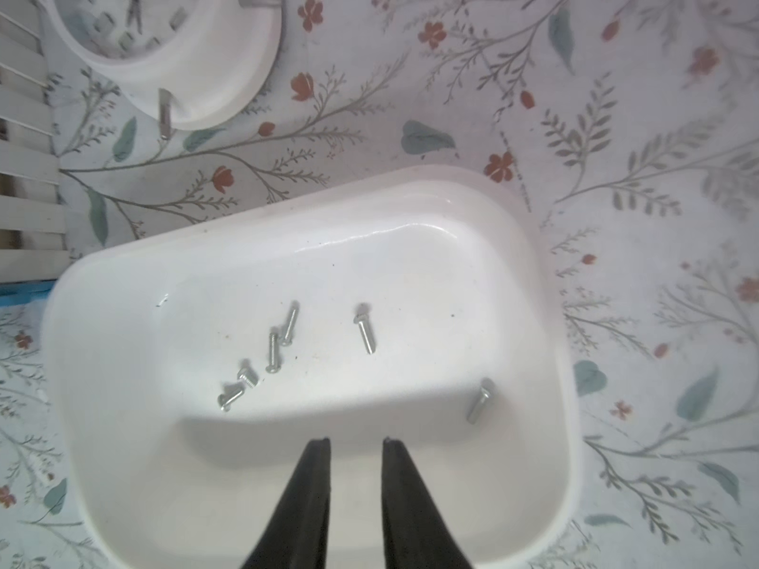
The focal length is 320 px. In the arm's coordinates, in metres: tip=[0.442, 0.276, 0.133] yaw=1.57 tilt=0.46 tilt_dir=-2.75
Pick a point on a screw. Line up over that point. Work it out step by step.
Screw: at (359, 321)
Going straight down, the gripper lands at: (387, 358)
Error right in the picture: about -0.017 m
Error up in the picture: about 0.022 m
Picture right, in the arm's axes = (cos(yaw), sin(yaw)) = (cos(1.57), sin(1.57)) = (0.001, 1.000)
Picture up, in the arm's axes = (-sin(yaw), cos(yaw)) = (-1.000, 0.001)
Move = error right * picture right + error up * picture up = -0.017 * (0.001, 1.000) + 0.022 * (-1.000, 0.001) = (-0.022, -0.017) m
Goal = tip + move = (0.442, 0.276) + (-0.022, -0.017) = (0.420, 0.259) m
Distance to move = sqrt((-0.022)^2 + (-0.017)^2) = 0.028 m
Lined up before moving (within 0.02 m)? 0.028 >= 0.02, so no
